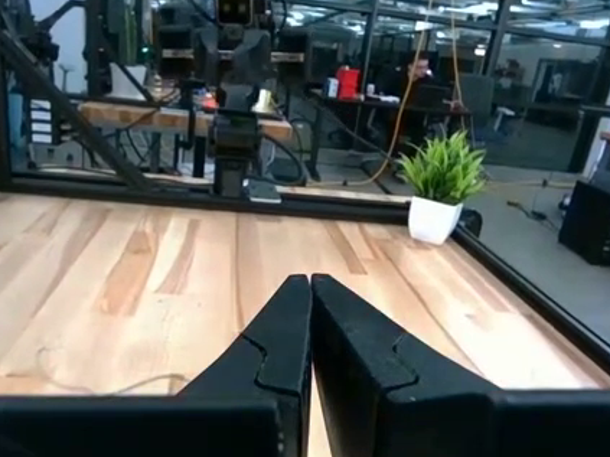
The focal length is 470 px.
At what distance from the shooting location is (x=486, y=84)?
4.599 meters

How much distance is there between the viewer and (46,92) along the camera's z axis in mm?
659

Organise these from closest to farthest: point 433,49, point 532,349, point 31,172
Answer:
point 532,349, point 31,172, point 433,49

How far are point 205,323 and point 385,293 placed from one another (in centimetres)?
22.4

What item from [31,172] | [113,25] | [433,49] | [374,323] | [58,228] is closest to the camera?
[374,323]

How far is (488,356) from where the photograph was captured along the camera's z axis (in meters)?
0.472

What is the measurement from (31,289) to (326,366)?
0.466 meters

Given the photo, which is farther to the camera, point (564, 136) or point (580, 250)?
point (564, 136)

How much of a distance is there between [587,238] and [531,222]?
2.291 feet

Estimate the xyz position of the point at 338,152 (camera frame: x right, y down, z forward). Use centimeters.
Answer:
(32.2, -76.5, 468.3)

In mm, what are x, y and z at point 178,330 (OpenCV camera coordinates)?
(-120, 96, 436)

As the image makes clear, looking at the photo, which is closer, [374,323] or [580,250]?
[374,323]

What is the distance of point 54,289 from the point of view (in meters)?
0.464

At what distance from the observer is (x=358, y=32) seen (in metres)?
4.363

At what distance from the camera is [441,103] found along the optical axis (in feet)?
14.951

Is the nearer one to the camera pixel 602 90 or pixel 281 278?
pixel 281 278

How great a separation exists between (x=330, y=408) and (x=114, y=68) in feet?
6.681

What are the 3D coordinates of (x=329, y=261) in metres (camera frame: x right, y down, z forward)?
(0.031, 0.044, 0.628)

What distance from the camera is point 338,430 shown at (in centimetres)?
8.2

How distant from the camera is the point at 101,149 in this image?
70.3 cm

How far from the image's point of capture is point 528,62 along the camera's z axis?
475.9 cm

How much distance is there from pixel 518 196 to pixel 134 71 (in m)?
4.047

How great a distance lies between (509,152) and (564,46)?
3.725ft
